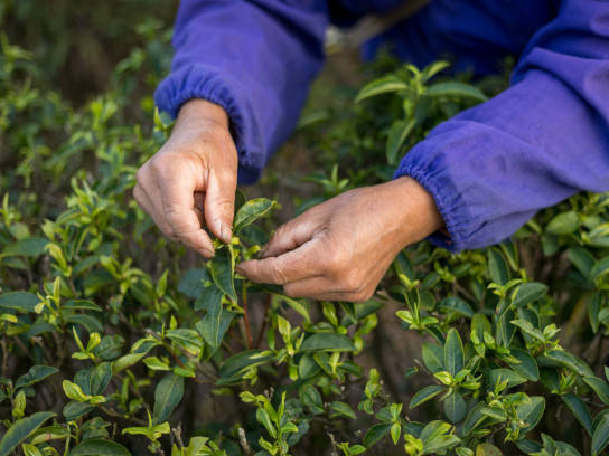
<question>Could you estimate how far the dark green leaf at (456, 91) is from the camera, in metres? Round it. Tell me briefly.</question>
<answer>The range from the camera to the dark green leaf at (456, 91) is 0.67m.</answer>
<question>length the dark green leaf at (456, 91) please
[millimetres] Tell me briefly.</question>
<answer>Measured along its longest side, the dark green leaf at (456, 91) is about 55mm.</answer>
